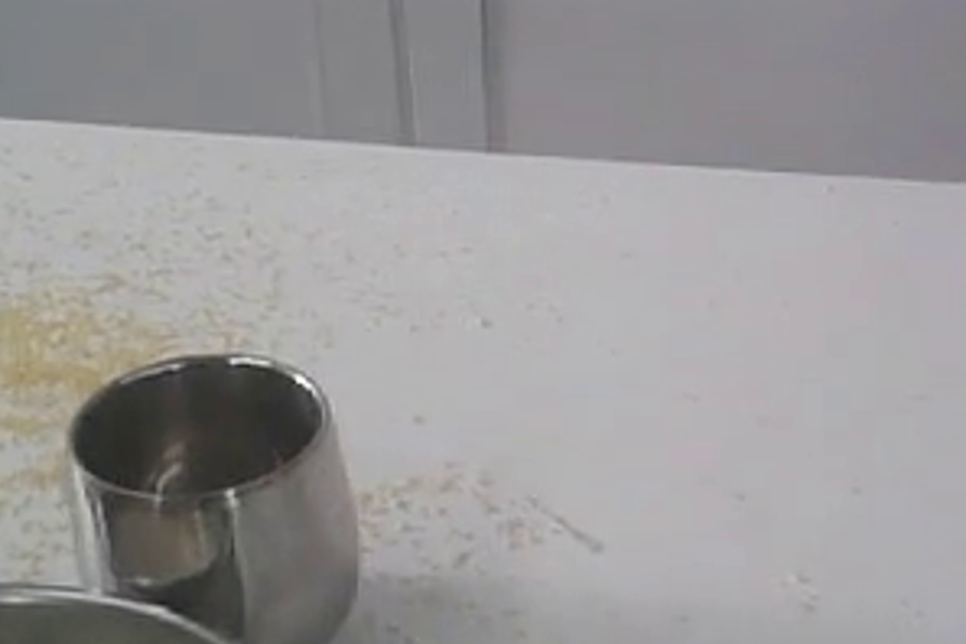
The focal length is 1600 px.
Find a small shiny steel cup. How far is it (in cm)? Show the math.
Pixel: (216, 509)
Edges: (73, 510), (352, 510)
Size in pixels = 352 - 73 = 279 px
Real size ~ 7.7 cm
Depth = focal length * real size / size in pixels = 1600 * 7.7 / 279 = 44.2 cm
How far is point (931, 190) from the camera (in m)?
0.714
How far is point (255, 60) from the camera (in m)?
1.081
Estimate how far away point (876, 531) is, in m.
0.524
